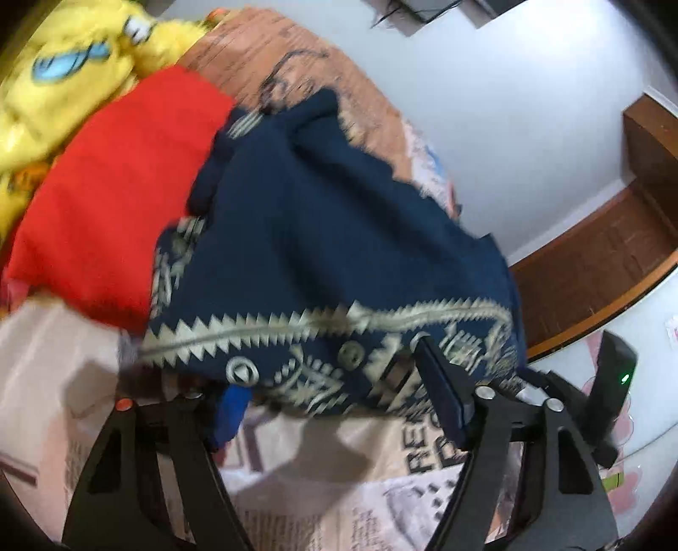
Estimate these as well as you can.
### Let me know the depth of pixel [220, 223]. No need to be exact.
Pixel [220, 223] has a depth from the camera of 10 cm.

### Ranking pixel [307, 315] and pixel [292, 81] by distance from the camera, which comes out farther?
Between pixel [307, 315] and pixel [292, 81], the more distant from the lens is pixel [292, 81].

### Depth comparison between pixel [363, 446] and the newspaper-print bedsheet at [339, 488]: which is farther?
Of pixel [363, 446] and the newspaper-print bedsheet at [339, 488], the one with the larger depth is pixel [363, 446].

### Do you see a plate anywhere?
no

